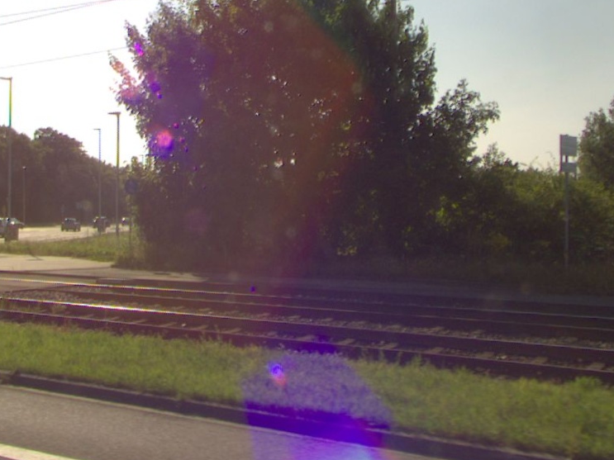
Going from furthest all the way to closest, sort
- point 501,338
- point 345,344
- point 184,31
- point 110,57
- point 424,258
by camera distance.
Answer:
point 110,57 → point 184,31 → point 424,258 → point 501,338 → point 345,344

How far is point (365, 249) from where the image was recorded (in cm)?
2518

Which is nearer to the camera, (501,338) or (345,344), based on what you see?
(345,344)

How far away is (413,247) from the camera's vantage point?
2422cm

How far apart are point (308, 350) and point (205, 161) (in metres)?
17.2

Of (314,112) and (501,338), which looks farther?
(314,112)

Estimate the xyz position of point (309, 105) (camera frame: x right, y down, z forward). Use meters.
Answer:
(0.04, -3.57, 24.12)

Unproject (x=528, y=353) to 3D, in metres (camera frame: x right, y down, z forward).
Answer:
(2.83, 1.53, 11.03)

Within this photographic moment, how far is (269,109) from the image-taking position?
89.2ft

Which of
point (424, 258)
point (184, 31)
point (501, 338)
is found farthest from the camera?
point (184, 31)

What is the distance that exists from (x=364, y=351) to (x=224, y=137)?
1648 centimetres

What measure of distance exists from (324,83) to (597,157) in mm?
53088

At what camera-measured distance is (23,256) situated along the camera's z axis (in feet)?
102

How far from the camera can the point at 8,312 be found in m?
14.0

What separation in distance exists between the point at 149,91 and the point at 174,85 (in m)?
1.23

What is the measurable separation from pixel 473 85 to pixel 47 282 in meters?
13.4

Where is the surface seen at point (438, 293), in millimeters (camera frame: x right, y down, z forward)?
(2957, 1391, 19141)

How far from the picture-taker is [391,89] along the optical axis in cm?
2344

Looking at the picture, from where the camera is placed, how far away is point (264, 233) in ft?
86.9

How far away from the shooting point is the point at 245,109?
27.0 metres

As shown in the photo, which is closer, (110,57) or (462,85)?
(462,85)

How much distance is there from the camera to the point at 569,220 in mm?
21657

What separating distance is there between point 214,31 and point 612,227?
13080 millimetres
